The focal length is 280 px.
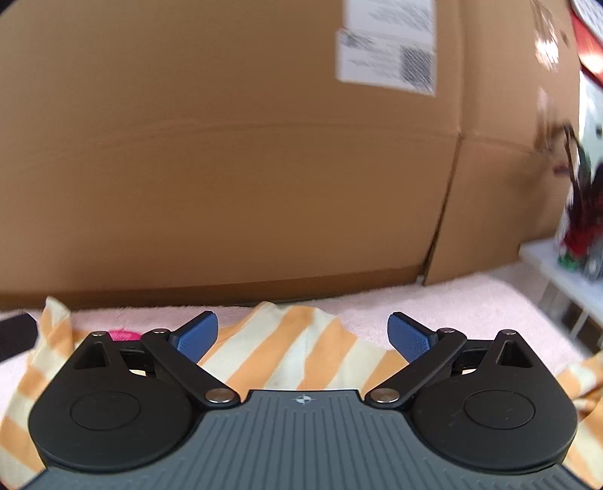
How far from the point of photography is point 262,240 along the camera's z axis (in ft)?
0.670

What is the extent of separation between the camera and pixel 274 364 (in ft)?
0.600

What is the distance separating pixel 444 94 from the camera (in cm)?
16.6

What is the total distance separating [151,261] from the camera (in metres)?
0.195

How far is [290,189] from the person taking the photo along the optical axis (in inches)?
7.32

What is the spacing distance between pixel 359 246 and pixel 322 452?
19.1 cm

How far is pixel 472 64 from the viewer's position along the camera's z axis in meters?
0.156

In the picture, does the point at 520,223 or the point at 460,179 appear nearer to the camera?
the point at 460,179

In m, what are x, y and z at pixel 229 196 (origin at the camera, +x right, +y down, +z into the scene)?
(-0.052, -0.036, 0.180)

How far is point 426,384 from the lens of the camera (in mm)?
61

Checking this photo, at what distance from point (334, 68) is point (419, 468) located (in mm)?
188

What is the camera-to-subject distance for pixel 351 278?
9.64 inches

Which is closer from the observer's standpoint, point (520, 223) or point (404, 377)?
point (404, 377)

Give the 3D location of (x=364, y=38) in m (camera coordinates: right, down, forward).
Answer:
(0.036, -0.135, 0.139)

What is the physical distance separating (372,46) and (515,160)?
0.186 m

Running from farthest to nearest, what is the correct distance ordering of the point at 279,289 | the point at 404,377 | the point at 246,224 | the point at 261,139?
1. the point at 279,289
2. the point at 246,224
3. the point at 261,139
4. the point at 404,377

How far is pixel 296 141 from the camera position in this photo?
0.555 feet

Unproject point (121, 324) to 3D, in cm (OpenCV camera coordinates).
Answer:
(-17.1, 6.8, 21.0)

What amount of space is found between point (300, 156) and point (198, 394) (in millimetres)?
153

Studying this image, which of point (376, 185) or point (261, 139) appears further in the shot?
point (376, 185)

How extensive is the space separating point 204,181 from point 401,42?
0.538 ft

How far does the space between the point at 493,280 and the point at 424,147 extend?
20.1 cm

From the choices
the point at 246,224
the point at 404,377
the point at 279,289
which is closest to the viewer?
the point at 404,377
